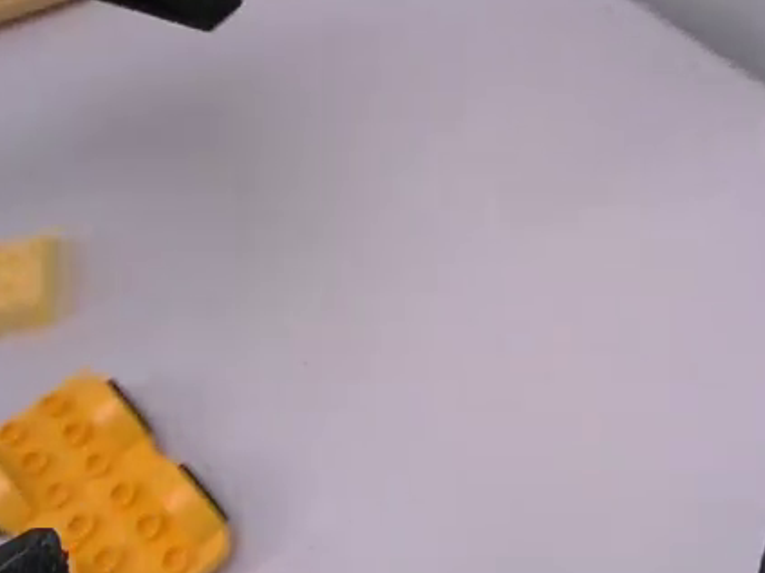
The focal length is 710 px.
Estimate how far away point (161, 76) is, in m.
0.41
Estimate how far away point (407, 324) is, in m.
0.31
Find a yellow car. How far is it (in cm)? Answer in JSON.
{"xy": [76, 467], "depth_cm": 25.0}
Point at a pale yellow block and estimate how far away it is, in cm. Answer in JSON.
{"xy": [13, 277], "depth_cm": 29.9}
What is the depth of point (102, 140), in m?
0.38
